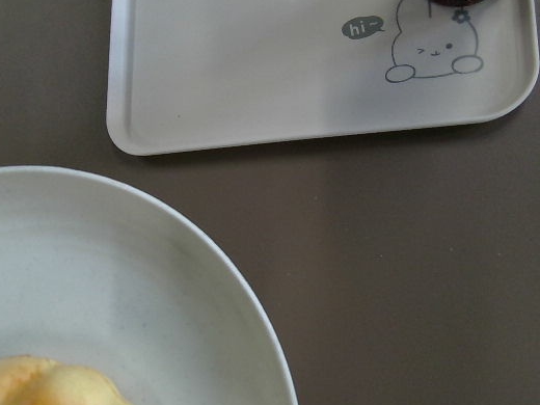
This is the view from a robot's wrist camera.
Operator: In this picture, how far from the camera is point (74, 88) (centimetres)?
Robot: 41.1 centimetres
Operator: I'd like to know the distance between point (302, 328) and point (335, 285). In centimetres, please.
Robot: 3.7 centimetres
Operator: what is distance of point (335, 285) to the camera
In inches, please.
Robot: 12.5 inches
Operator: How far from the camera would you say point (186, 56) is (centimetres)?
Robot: 37.7 centimetres
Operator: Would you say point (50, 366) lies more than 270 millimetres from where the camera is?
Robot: no
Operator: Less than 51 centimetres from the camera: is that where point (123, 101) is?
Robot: yes
